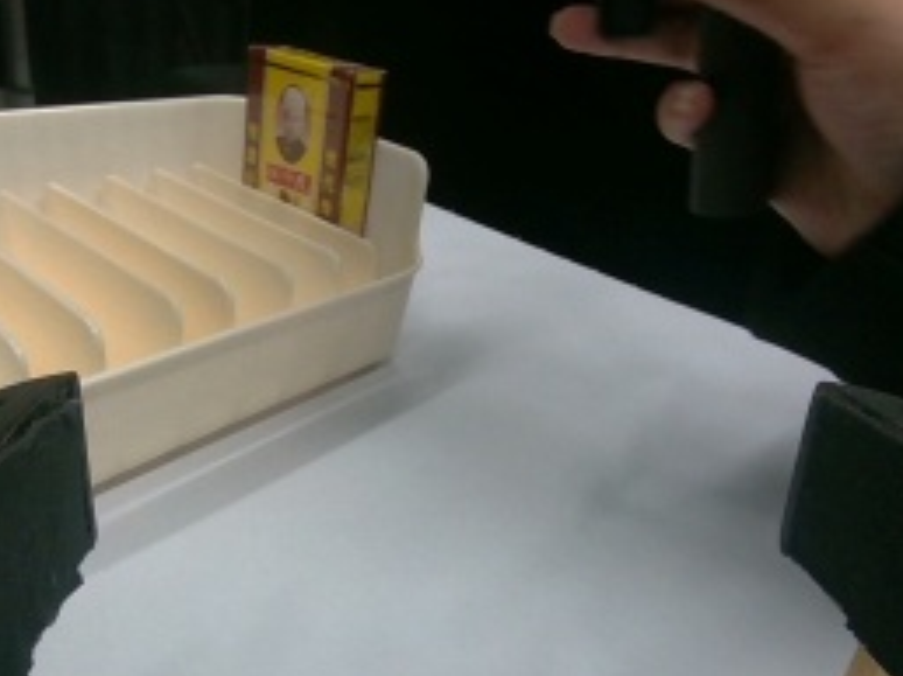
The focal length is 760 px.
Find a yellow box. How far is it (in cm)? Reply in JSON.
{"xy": [313, 92], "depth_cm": 32.0}
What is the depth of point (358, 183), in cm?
33.2
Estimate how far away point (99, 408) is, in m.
0.234
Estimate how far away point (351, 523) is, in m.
0.264
